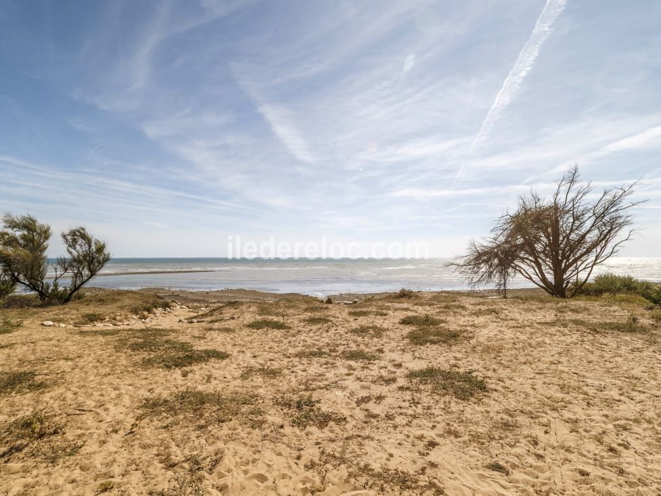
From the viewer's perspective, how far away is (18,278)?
60.0 feet

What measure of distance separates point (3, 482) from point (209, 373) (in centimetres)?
423

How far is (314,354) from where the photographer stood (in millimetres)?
9762

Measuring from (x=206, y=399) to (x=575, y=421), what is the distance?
277 inches

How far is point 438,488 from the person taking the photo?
397 centimetres

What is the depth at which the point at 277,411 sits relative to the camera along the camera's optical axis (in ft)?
19.8

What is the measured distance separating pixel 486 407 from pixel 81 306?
21002mm

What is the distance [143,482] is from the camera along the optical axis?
159 inches

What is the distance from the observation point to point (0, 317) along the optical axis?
535 inches

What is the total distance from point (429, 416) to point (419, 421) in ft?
0.95

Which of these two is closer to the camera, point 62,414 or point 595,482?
point 595,482

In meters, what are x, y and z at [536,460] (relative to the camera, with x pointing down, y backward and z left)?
(3.12, -4.48, -3.01)

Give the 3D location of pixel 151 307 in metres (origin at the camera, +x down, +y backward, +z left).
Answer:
(3.70, -18.65, 10.95)

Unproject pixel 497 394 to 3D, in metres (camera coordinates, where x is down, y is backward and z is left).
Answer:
(3.20, -6.63, -3.62)

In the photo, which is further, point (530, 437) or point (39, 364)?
point (39, 364)

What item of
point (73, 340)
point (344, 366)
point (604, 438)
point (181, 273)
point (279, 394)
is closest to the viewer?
point (604, 438)

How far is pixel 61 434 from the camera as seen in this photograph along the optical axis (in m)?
5.04

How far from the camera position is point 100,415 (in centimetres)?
569

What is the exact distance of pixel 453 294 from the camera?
2854cm

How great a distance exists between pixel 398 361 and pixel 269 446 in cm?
526

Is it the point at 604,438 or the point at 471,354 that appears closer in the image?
the point at 604,438

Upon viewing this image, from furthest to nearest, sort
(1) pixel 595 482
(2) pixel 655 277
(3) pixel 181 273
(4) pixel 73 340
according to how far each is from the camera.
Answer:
(3) pixel 181 273 → (2) pixel 655 277 → (4) pixel 73 340 → (1) pixel 595 482

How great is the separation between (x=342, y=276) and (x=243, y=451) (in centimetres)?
5368
